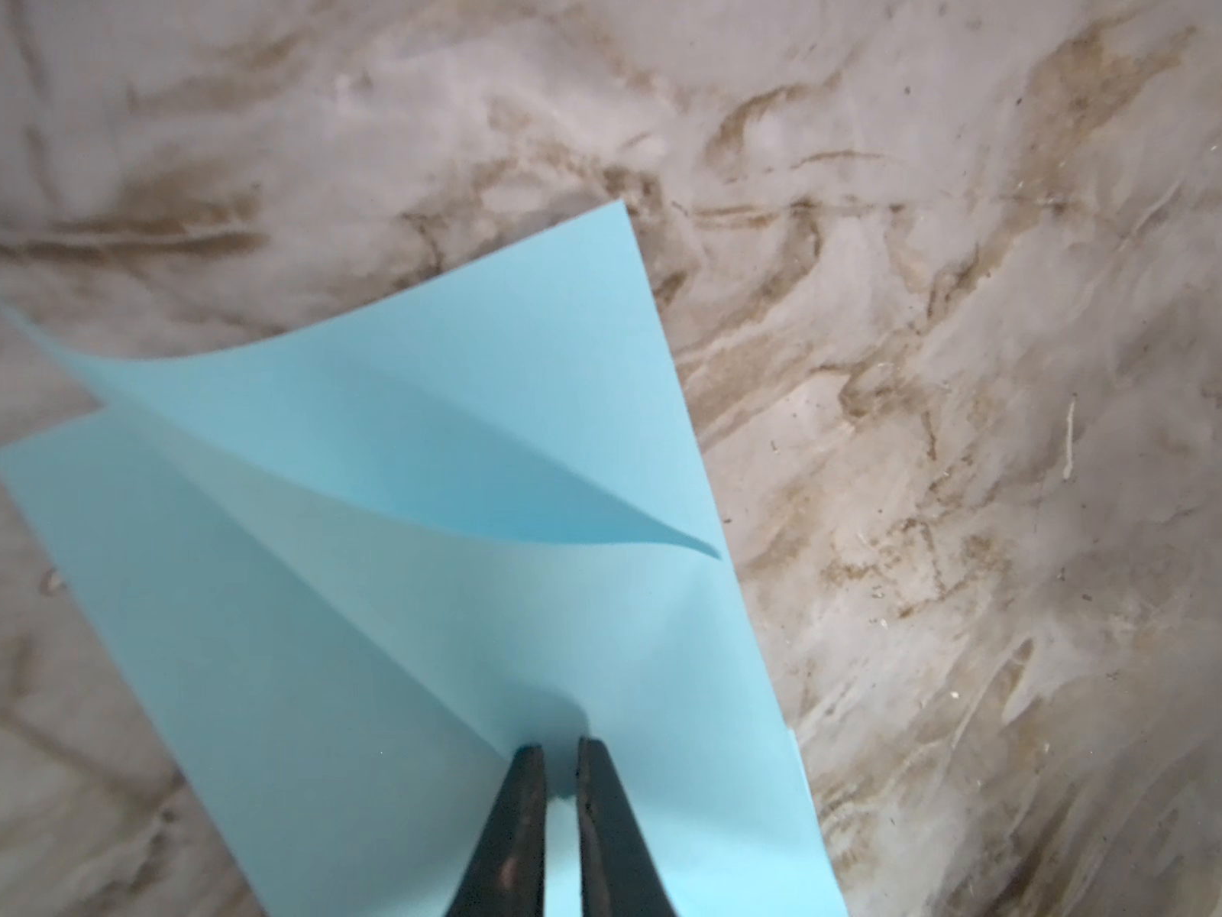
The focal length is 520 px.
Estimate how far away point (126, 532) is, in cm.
7.5
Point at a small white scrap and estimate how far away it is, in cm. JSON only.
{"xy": [1068, 469], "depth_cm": 12.7}
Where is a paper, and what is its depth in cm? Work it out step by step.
Pixel: (340, 657)
Edge pixels: (142, 705), (721, 532)
Size in pixels = √((721 − 142)² + (705 − 532)²) = 604 px
Real size ≈ 10.1 cm
Depth = focal length × real size / size in pixels = 520 × 10.1 / 604 = 8.7 cm
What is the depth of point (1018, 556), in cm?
12.6
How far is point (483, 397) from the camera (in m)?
0.086
